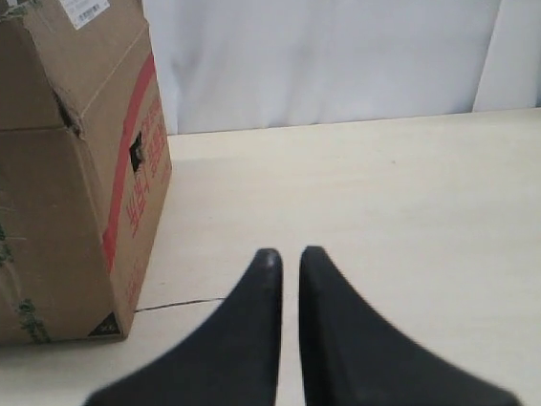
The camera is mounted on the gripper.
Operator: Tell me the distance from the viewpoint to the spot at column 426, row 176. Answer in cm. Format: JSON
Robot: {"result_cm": 55.0}
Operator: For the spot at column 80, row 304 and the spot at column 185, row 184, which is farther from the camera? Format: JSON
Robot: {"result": "spot at column 185, row 184"}
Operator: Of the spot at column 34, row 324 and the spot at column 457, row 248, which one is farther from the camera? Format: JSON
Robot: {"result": "spot at column 457, row 248"}
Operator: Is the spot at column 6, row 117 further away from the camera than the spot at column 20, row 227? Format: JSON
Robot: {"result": false}
